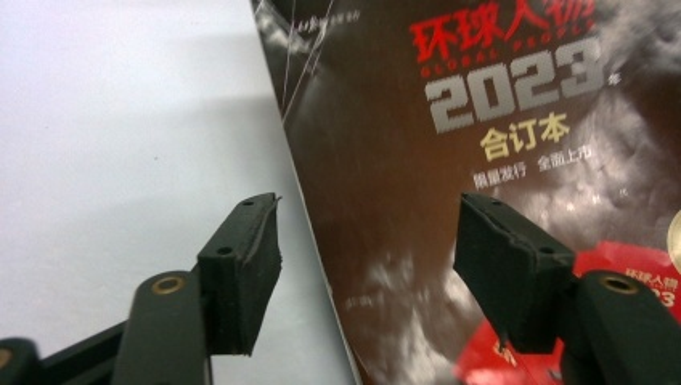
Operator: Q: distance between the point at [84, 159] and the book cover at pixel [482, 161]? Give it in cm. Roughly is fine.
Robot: Roughly 18 centimetres in a straight line.
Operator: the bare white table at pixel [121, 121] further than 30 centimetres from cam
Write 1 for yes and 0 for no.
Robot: 0
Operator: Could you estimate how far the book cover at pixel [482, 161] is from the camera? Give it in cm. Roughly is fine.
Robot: 15 centimetres from the camera.
